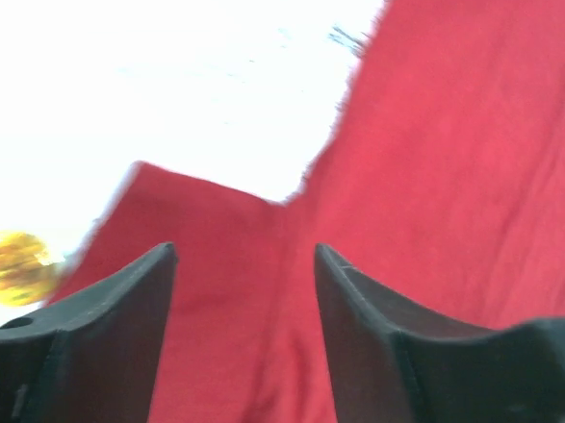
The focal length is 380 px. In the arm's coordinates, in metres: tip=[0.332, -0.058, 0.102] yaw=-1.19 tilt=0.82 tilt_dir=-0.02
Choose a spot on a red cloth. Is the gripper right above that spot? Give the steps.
Red cloth: pixel (435, 188)
Where the gripper would land: (195, 218)
Error right in the image ≈ 0.192 m
Error up in the image ≈ 0.011 m
Image right, in the arm's axes = (cos(yaw), sin(yaw)) = (cos(-1.19), sin(-1.19)) = (0.372, -0.928)
Image up, in the arm's axes = (-sin(yaw), cos(yaw)) = (0.928, 0.372)
Move = error right · image right + error up · image up = 0.192 · (0.372, -0.928) + 0.011 · (0.928, 0.372) = (0.082, -0.174) m
Target = tip + move = (0.332, -0.058) + (0.082, -0.174) = (0.414, -0.232) m
Distance to move = √(0.082² + (-0.174)²) = 0.192 m
Lined up (within 0.02 m)? 0.192 ≥ 0.02, so no
